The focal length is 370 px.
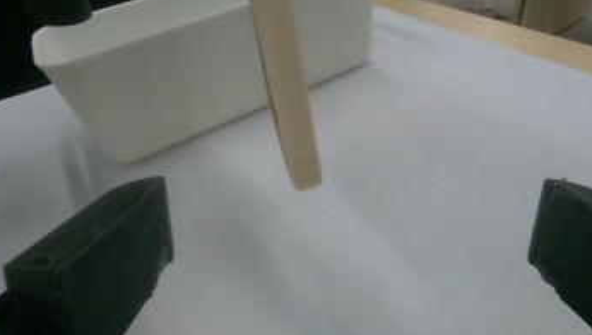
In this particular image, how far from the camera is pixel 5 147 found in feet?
1.167

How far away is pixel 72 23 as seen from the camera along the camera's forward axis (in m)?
0.160

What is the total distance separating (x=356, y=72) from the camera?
0.366 metres

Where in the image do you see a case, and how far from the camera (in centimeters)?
(211, 70), 29.2 centimeters

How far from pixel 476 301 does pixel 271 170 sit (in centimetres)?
16.0

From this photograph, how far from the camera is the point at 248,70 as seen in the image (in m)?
0.307

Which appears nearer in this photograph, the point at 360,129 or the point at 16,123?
the point at 360,129

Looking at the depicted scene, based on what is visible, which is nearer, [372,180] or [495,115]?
[372,180]

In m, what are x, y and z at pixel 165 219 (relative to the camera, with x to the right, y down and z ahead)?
(-0.030, 0.012, 0.087)

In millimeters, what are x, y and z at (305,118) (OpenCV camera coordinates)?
(3, -16, 122)

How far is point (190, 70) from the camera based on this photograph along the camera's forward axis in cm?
28.4

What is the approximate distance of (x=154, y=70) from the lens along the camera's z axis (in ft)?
0.893

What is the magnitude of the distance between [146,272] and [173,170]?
228 mm

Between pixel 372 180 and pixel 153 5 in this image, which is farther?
pixel 153 5

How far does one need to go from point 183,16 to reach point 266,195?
20.6 cm

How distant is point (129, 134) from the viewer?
0.952 ft

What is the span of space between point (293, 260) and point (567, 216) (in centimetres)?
15.9

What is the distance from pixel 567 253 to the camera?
7.7 centimetres
